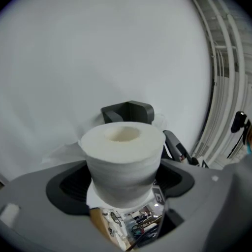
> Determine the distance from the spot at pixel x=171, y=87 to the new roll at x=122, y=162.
Going straight from the spot at pixel x=171, y=87 to the new roll at x=122, y=162 covers 334 millimeters.
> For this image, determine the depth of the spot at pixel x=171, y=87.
From the viewpoint of this photo, the spot at pixel x=171, y=87 is 256 millimeters away.
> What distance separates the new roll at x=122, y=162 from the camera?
From the viewpoint of this photo, the new roll at x=122, y=162 is 50 millimeters away.
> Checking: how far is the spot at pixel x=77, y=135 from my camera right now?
The distance from the camera to the spot at pixel x=77, y=135 is 191 millimeters.
